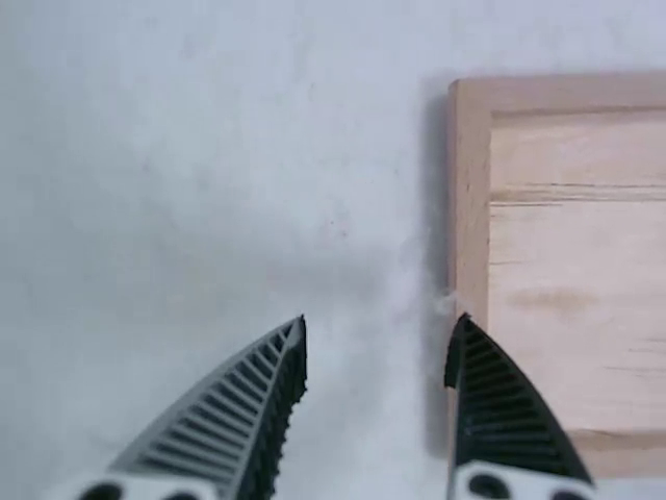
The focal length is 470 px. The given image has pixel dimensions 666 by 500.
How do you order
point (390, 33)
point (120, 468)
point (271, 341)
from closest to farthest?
1. point (120, 468)
2. point (271, 341)
3. point (390, 33)

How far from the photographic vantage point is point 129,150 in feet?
0.47

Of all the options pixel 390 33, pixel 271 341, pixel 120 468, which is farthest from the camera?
pixel 390 33

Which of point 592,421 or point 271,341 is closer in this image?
point 271,341

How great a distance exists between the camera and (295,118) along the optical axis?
14.1cm

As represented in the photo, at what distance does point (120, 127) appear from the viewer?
0.14 meters

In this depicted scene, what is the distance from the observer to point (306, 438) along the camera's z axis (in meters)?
0.15

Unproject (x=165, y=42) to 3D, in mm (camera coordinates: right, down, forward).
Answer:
(-49, -62, 140)

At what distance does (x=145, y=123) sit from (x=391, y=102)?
0.07 m

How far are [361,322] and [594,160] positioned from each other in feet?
0.28

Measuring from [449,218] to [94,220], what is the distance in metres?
0.11

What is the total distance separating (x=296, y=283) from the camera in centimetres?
14.7

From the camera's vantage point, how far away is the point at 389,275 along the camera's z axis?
0.480 feet

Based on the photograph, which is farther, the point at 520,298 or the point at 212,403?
the point at 520,298

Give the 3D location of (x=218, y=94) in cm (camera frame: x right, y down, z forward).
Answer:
(-3.4, -4.7, 14.1)

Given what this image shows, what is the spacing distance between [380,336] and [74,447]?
107 millimetres

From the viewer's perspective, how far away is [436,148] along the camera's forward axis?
0.14 meters

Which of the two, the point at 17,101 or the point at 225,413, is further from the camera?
the point at 17,101

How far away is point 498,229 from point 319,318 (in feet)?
0.20

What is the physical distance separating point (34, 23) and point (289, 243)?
0.10m

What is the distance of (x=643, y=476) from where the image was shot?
5.66 inches

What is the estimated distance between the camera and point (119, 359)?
5.94 inches

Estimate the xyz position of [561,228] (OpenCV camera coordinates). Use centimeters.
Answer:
(6.9, -0.7, 14.3)
